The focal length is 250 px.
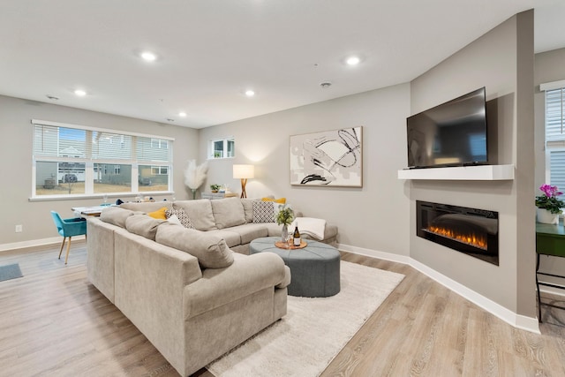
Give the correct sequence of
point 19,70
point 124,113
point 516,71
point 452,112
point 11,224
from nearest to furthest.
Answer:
point 516,71
point 452,112
point 19,70
point 11,224
point 124,113

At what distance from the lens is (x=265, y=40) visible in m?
2.60

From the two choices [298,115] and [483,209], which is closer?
[483,209]

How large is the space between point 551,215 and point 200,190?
671cm

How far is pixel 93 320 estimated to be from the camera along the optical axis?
2.28 m

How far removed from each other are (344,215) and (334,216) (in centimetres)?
20

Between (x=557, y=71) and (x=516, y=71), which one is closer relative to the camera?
(x=516, y=71)

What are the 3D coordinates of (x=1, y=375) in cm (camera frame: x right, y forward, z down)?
(-181, 163, 120)

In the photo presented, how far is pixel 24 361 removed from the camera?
1759mm

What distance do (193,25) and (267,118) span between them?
3178mm

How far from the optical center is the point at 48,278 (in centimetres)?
317

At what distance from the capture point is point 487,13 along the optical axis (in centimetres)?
220

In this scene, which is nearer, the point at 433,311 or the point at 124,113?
the point at 433,311

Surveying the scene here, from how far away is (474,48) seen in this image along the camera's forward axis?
8.68 feet

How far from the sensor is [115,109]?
203 inches

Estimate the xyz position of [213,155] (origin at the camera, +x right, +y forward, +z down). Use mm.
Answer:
(-1880, 6879, -886)

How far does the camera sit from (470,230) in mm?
2721

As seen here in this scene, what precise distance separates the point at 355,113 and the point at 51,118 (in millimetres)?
5604

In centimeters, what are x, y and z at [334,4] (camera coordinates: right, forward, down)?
(42, 208, -151)

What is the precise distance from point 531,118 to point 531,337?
5.93 feet

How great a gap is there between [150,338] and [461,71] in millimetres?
3903

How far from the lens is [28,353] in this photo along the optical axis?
184 cm

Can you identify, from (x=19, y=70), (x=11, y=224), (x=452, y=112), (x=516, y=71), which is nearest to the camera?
(x=516, y=71)
